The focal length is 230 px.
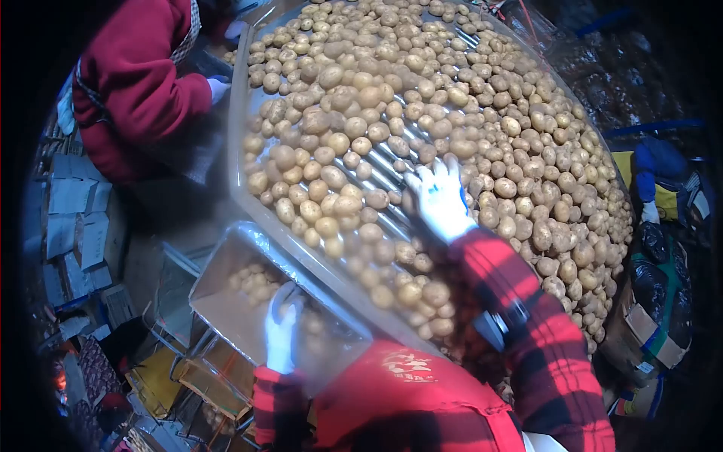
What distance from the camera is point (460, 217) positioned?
1.196ft

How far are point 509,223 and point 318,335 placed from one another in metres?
0.605

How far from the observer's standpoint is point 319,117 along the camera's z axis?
0.381 meters

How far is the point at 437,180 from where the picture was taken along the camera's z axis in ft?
1.261

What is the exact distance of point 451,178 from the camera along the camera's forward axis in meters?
0.382

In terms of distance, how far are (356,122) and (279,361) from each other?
0.468 m

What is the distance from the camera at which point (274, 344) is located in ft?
1.134

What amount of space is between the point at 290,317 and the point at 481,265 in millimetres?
316

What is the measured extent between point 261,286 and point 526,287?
27.48 inches

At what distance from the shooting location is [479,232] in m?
0.323

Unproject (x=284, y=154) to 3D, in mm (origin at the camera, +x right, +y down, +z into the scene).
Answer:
(-175, -184, 388)

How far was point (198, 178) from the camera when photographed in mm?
578

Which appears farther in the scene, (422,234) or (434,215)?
(422,234)

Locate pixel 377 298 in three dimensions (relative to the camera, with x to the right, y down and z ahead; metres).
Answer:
(0.003, 0.093, 0.451)

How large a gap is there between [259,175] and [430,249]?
1.245 ft

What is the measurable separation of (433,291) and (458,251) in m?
0.126

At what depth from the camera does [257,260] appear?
2.155ft

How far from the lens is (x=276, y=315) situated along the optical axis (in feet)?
1.228

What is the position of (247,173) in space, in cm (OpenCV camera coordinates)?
(-27.1, -16.2, 41.3)
